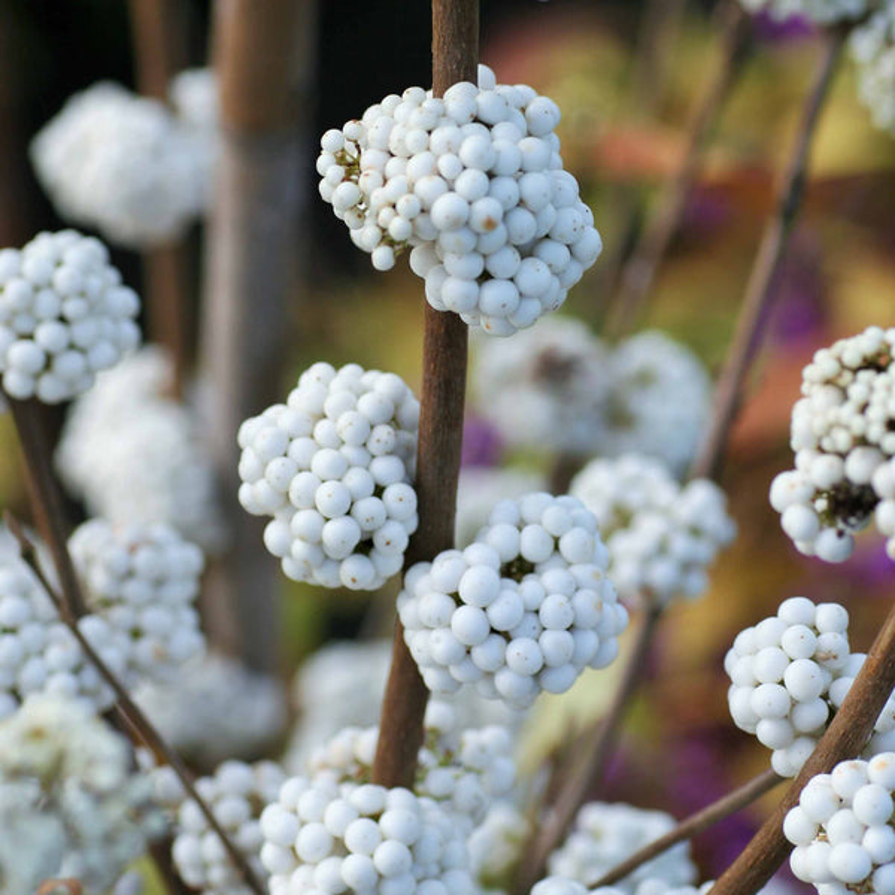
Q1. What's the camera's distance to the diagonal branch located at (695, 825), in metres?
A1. 0.229 m

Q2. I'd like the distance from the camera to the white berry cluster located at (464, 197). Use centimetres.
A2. 19.0 cm

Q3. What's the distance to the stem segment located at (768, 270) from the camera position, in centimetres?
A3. 30.3 cm

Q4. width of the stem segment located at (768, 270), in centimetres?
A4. 0.4 cm

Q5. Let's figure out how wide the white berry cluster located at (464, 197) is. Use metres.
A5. 0.032 m

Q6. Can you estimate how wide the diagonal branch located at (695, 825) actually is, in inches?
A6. 0.1 in

